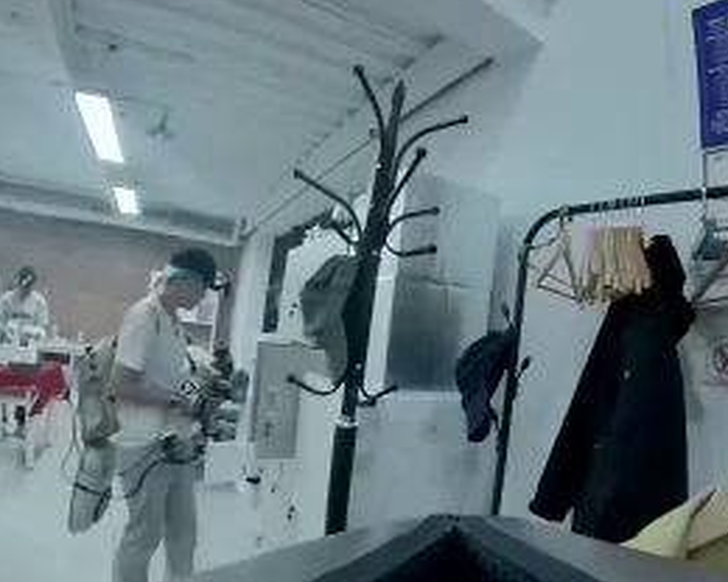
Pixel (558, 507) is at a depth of 939mm.
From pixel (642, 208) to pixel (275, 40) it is 2095mm.
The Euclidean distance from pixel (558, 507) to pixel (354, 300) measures 752mm.
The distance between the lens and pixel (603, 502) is 610mm.
